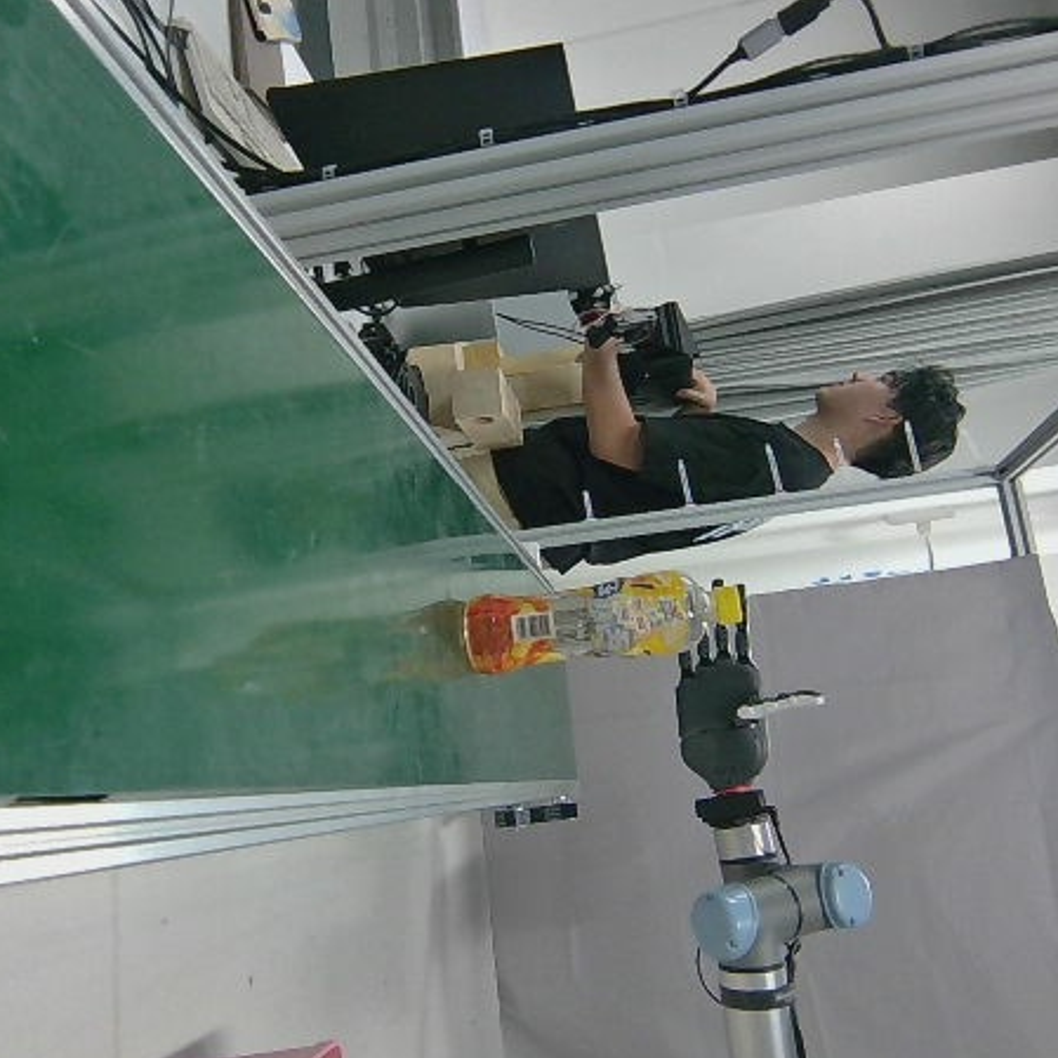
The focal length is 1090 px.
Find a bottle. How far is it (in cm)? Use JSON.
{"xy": [543, 630], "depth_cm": 94.8}
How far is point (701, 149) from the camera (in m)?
0.70
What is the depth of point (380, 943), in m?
1.17
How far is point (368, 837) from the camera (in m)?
1.18
